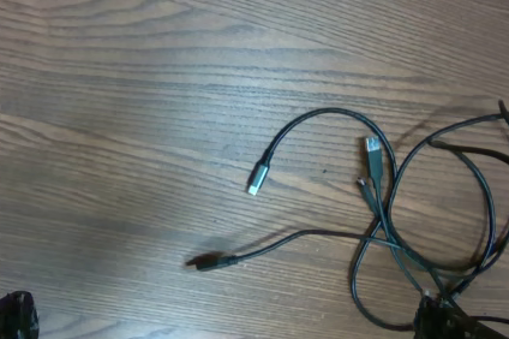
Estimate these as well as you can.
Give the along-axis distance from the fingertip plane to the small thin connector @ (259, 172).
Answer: 250 mm.
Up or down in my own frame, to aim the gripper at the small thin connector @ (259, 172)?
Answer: Down.
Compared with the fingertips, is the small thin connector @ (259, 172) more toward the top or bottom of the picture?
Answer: Top.
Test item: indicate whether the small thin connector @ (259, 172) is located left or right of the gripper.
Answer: Right.
